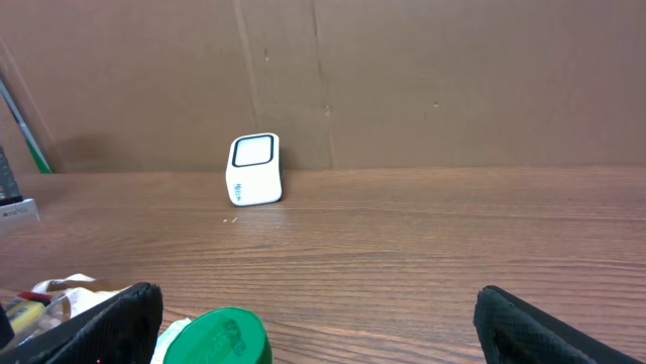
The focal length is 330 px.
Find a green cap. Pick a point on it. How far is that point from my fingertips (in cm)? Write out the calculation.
Where the fingertips would meet: pixel (319, 301), depth ≈ 9.5 cm
Green cap: pixel (223, 338), depth ≈ 21.6 cm
Forward = object depth - fingertip depth = 21.6 - 9.5 = 12.1 cm
Right of the fingertips ≈ -6.4 cm
Down from the fingertips ≈ 7.0 cm
Straight-line distance = √(forward² + right² + down²) = √(12.1² + (-6.4)² + 7.0²) = 15.4 cm
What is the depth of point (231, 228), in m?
0.499
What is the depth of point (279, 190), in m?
0.545
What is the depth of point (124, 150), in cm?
80.7
